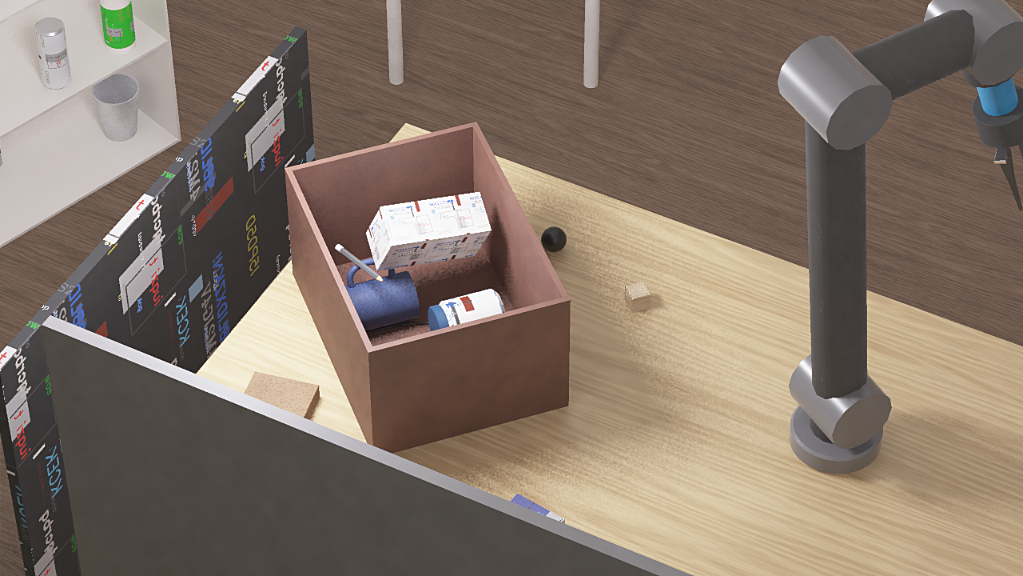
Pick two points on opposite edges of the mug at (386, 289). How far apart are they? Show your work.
Actual span ≈ 9.6 cm
Edge pixels: (351, 299), (413, 283)
Span in pixels = √((413 - 351)² + (299 - 283)²) = 64 px
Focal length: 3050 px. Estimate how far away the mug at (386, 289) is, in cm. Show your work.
Depth = focal length · actual span / span in pixels = 3050 · 9.6 / 64 = 457.5 cm
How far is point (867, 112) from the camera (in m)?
3.865
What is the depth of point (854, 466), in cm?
435.7
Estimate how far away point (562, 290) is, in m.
4.320
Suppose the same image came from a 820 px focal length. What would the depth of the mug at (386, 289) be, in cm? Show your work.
Depth = focal length · actual span / span in pixels = 820 · 9.6 / 64 = 123.0 cm
